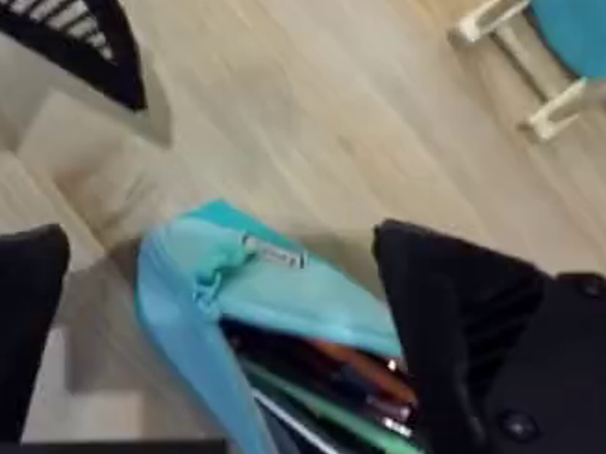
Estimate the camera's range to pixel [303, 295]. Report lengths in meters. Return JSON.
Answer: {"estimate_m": 0.30}
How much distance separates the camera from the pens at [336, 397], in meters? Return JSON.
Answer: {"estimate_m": 0.34}
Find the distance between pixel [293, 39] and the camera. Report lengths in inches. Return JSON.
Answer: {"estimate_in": 15}
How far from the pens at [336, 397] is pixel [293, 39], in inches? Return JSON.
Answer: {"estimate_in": 8}
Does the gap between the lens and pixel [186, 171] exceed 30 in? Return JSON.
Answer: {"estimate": false}
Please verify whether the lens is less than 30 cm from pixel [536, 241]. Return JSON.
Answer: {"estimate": false}
